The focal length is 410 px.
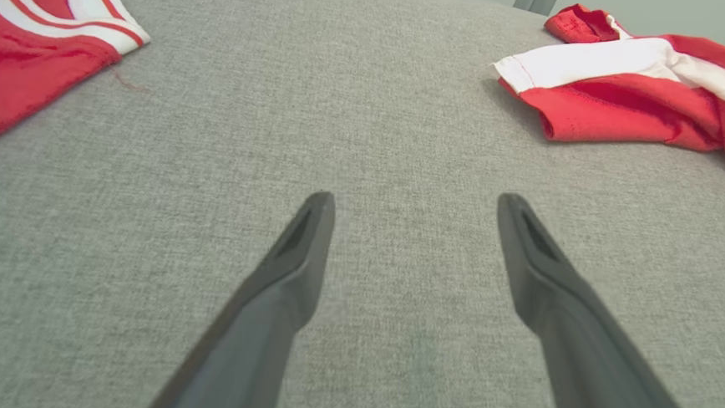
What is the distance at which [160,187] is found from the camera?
159 millimetres

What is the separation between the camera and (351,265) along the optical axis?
0.505 feet

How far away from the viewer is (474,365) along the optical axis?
140 mm

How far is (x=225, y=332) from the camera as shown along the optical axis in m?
0.069

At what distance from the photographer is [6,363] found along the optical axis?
0.390 ft

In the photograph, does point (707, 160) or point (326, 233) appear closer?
point (326, 233)

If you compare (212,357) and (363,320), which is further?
(363,320)

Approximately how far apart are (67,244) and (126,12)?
5.39 inches

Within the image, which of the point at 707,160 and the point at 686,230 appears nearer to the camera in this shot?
the point at 686,230

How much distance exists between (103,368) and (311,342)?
5.9 centimetres

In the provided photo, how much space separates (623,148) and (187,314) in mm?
244

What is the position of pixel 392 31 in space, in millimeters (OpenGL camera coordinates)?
(21, 117, -267)

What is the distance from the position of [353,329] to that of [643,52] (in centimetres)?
25.3

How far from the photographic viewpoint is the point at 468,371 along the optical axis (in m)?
0.139

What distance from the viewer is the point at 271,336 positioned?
0.237ft

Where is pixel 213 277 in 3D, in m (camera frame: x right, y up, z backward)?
(-0.050, -0.024, -0.143)

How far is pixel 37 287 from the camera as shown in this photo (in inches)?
5.17

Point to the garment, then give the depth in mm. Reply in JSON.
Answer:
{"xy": [619, 104], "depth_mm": 233}
